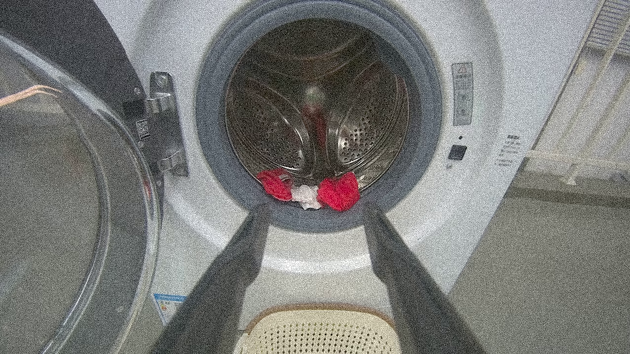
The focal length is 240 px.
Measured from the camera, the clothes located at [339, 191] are 44.3 cm away.
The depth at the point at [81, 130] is 18.1 cm.
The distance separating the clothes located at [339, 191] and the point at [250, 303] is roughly 28.9 cm.
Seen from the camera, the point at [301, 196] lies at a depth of 45.2 cm.
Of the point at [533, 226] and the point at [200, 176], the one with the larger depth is the point at [533, 226].
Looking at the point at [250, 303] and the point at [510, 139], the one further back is the point at [250, 303].
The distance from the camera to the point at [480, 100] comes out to 31.8 cm.
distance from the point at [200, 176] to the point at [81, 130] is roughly 18.4 cm
